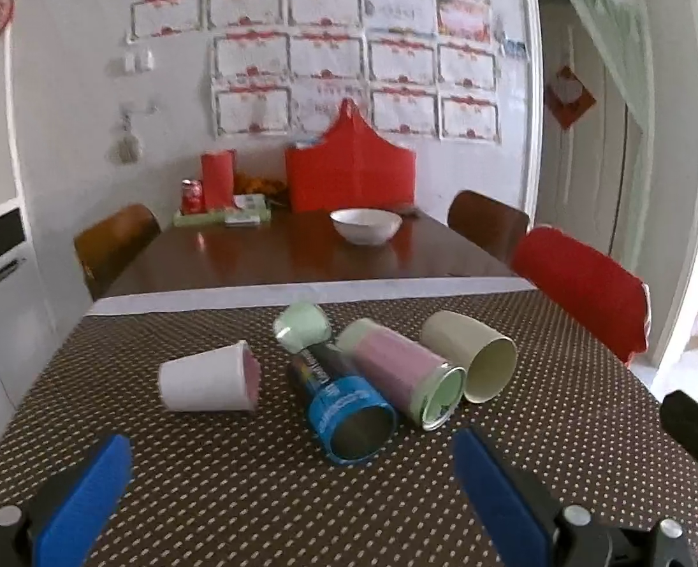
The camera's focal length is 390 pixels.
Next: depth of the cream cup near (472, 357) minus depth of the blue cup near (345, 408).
0.073m
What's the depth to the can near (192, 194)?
1.169m
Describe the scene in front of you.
Several cups and can-like containers lie on their sides in a loose group on a table, between two blue-padded gripper fingers. Further back on the table are a white bowl, a red can and some other red items, with chairs along the sides. Rows of certificate-like papers cover the wall behind.
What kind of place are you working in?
A room in a home
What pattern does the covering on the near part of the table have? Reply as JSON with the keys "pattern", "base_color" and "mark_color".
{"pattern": "small dots in rows", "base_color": "dark brown", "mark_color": "cream"}
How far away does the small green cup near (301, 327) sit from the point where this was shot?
0.471m
